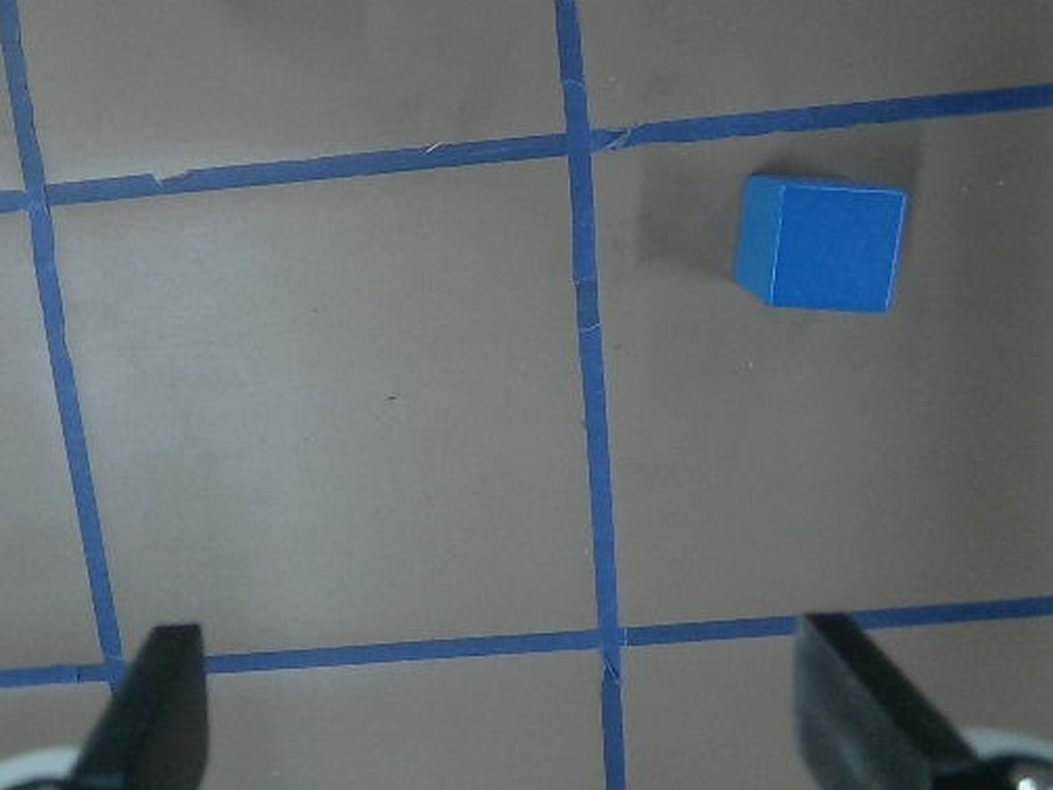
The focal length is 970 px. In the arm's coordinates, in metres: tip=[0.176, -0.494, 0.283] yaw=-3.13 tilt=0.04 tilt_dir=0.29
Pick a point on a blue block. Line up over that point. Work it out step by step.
Blue block: pixel (820, 239)
Where the gripper would land: (477, 339)
Gap right in the picture ≈ 0.135 m
Gap up in the picture ≈ 0.046 m
Picture right, in the arm's axes = (cos(yaw), sin(yaw)) = (cos(-3.13), sin(-3.13)) = (-1.000, -0.012)
Picture up, in the arm's axes = (-sin(yaw), cos(yaw)) = (0.012, -1.000)
Move = gap right * picture right + gap up * picture up = 0.135 * (-1.000, -0.012) + 0.046 * (0.012, -1.000) = (-0.134, -0.048) m
Target = tip + move = (0.176, -0.494) + (-0.134, -0.048) = (0.042, -0.542) m
Distance to move = sqrt((-0.134)^2 + (-0.048)^2) = 0.142 m
Already lined up (within 0.02 m)? 0.142 >= 0.02, so no
